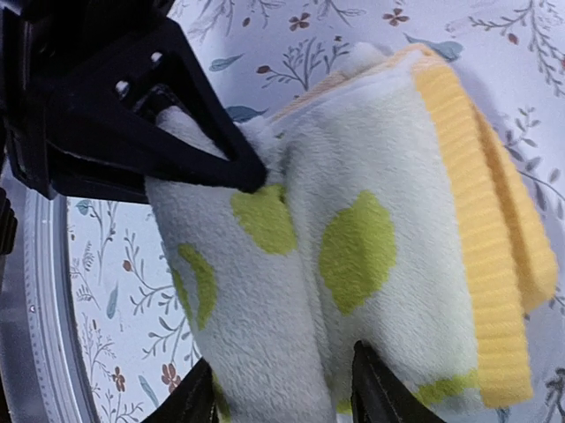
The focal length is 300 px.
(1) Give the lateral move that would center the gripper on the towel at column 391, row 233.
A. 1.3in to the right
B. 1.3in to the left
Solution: A.
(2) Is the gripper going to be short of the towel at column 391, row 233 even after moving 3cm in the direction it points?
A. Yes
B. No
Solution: B.
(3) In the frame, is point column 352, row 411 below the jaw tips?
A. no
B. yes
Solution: B.
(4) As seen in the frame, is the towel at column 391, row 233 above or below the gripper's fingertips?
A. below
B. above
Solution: B.
